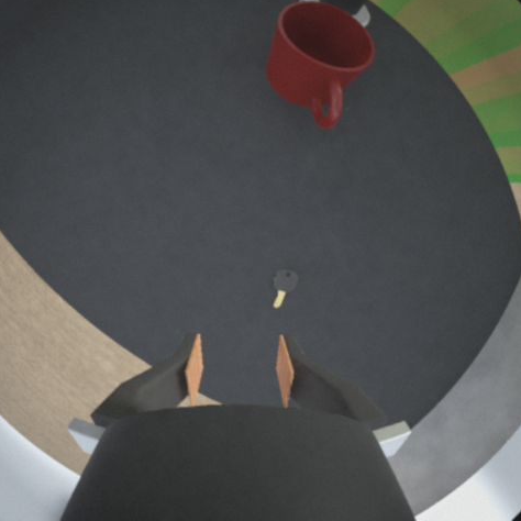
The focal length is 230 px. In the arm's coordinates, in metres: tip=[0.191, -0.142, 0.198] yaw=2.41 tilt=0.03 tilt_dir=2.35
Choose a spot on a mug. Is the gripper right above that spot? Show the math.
Mug: at (325, 45)
Going straight down, the gripper lands at: (237, 276)
Gap right in the image ≈ 0.086 m
Gap up in the image ≈ 0.250 m
Image right, in the arm's axes = (cos(yaw), sin(yaw)) = (cos(2.41), sin(2.41)) = (-0.744, 0.668)
Image up, in the arm's axes = (-sin(yaw), cos(yaw)) = (-0.668, -0.744)
Move = gap right × image right + gap up × image up = 0.086 × (-0.744, 0.668) + 0.250 × (-0.668, -0.744) = (-0.231, -0.129) m
Goal = tip + move = (0.191, -0.142) + (-0.231, -0.129) = (-0.040, -0.271) m
Length of the move = √((-0.231)² + (-0.129)²) = 0.265 m
Lined up (within 0.02 m)? 0.265 ≥ 0.02, so no
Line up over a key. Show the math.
Key: at (284, 284)
Going straight down, the gripper lands at: (237, 276)
Gap right in the image ≈ 0.048 m
Gap up in the image ≈ -0.007 m
Image right, in the arm's axes = (cos(yaw), sin(yaw)) = (cos(2.41), sin(2.41)) = (-0.744, 0.668)
Image up, in the arm's axes = (-sin(yaw), cos(yaw)) = (-0.668, -0.744)
Move = gap right × image right + gap up × image up = 0.048 × (-0.744, 0.668) + (-0.007) × (-0.668, -0.744) = (-0.031, 0.037) m
Goal = tip + move = (0.191, -0.142) + (-0.031, 0.037) = (0.160, -0.105) m
Length of the move = √((-0.031)² + 0.037²) = 0.048 m
Already lined up (within 0.02 m)? 0.048 ≥ 0.02, so no
